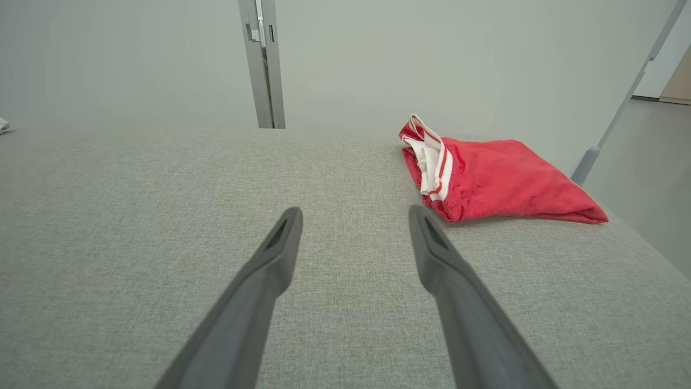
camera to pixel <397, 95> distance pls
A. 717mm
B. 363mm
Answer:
A.
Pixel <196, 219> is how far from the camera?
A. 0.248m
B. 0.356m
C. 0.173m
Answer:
A.
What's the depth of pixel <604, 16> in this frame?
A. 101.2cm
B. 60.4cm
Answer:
B.
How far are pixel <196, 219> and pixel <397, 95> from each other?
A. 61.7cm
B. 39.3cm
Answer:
A.
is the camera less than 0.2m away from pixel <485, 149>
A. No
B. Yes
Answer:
A.
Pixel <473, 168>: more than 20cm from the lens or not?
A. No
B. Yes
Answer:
B.
